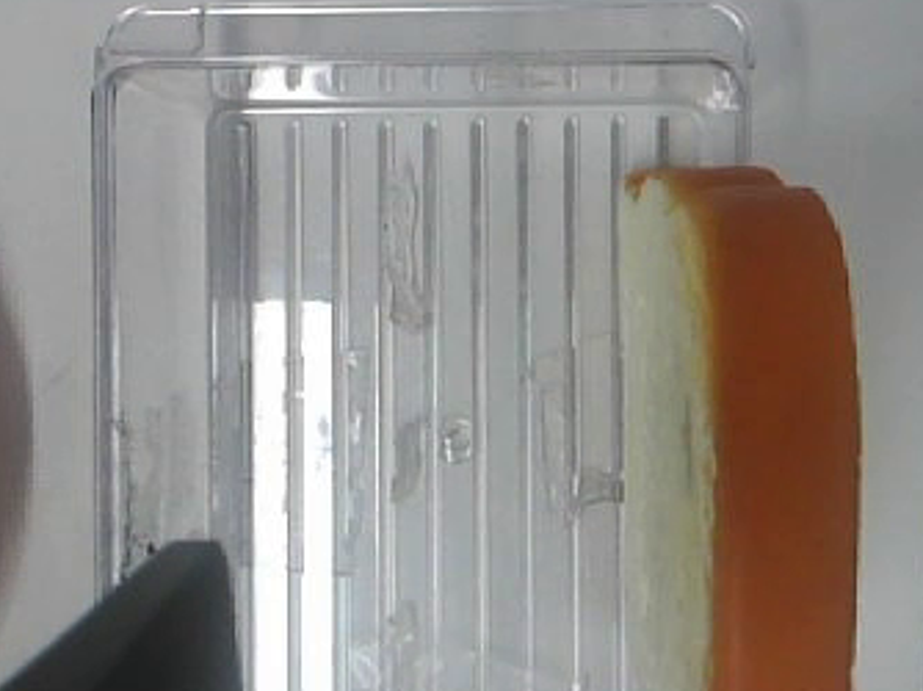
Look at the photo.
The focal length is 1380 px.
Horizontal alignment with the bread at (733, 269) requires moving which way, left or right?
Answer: The answer is right.
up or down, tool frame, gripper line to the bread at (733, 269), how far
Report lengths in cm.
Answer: Looks like 0.4cm up.
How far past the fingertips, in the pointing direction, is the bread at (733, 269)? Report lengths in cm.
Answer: Close to 7.4cm.
